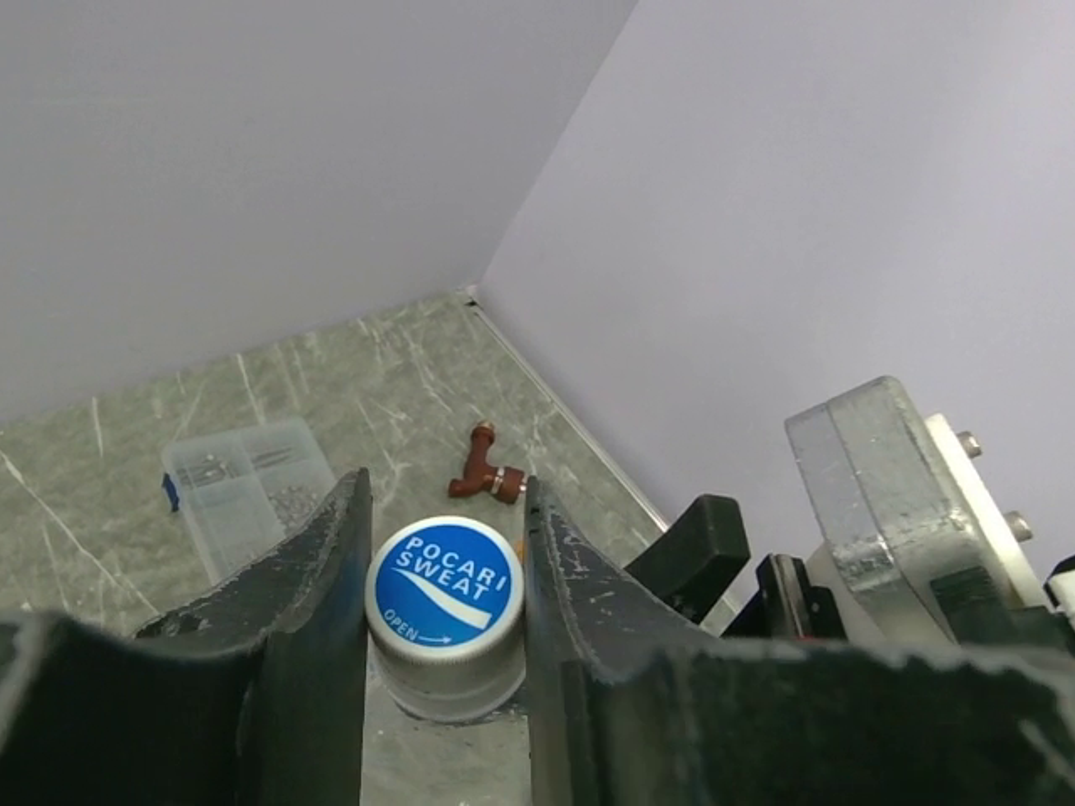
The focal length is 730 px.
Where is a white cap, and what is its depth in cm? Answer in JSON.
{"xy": [444, 575], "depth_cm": 13.0}
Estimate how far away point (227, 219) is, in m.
0.616
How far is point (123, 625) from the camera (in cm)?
56.0
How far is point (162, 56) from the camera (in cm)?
46.6
